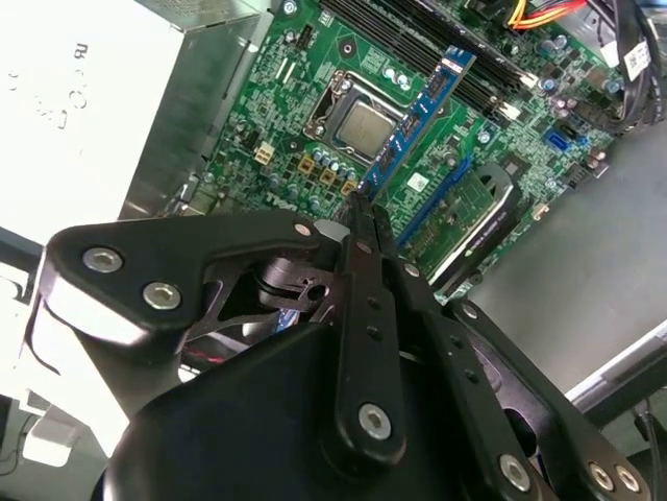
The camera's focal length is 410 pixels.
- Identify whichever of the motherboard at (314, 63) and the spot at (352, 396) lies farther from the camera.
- The motherboard at (314, 63)
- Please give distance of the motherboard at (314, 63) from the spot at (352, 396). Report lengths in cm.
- 25.2 cm
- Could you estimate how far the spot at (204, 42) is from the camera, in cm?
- 16.7 cm
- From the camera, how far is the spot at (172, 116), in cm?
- 17.8 cm
